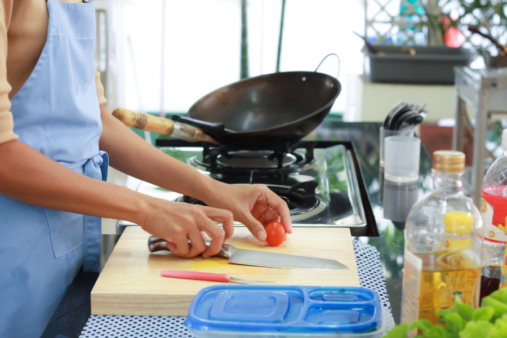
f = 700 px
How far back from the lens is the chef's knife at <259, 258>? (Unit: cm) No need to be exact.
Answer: Close to 105 centimetres.
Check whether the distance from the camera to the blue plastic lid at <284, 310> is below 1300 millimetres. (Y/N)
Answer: Y
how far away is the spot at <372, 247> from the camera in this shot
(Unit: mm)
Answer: I'd say 1143 millimetres.
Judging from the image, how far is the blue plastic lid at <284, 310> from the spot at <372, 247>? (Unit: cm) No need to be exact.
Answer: 31 centimetres
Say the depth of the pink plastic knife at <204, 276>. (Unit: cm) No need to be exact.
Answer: Maybe 99 centimetres.
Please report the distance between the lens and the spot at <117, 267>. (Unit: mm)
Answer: Its depth is about 1030 millimetres.
